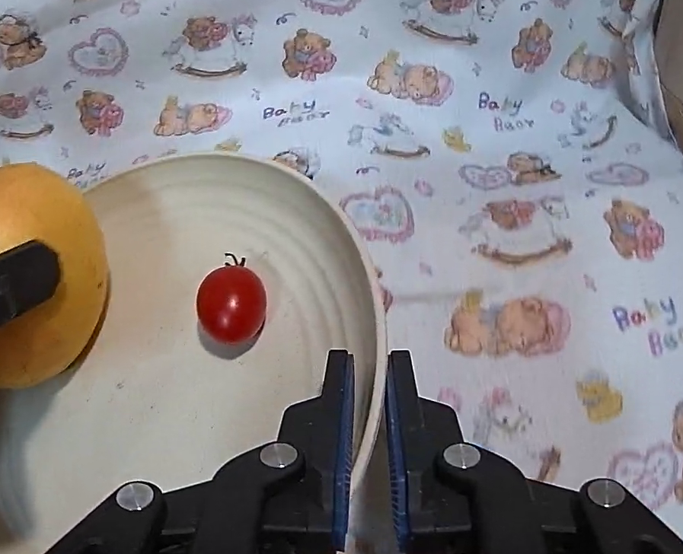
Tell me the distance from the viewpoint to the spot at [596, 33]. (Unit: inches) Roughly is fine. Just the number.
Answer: 9
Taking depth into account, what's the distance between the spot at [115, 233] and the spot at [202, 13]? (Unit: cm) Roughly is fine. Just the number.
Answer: 12
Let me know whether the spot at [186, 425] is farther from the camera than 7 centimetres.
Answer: Yes.
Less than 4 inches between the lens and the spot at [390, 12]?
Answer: No.
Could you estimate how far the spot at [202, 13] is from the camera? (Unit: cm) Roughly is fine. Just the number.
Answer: 20
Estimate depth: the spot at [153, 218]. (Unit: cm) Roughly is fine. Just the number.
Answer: 20
